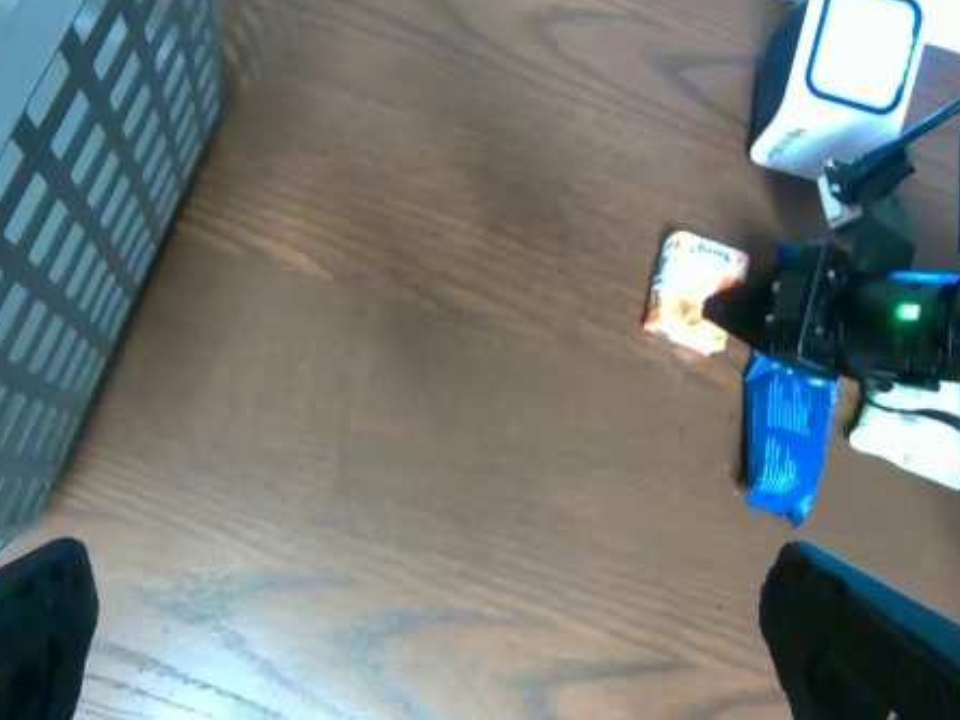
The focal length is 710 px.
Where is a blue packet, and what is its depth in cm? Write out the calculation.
Location: (792, 396)
Endpoints: (747, 435), (824, 451)
Apparent span = √((824 - 747)² + (451 - 435)²) = 79 px
Real span ≈ 4.9 cm
Depth = focal length × real span / apparent span = 710 × 4.9 / 79 = 44.0 cm
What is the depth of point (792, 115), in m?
0.49
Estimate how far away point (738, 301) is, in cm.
46.3
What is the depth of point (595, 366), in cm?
48.5
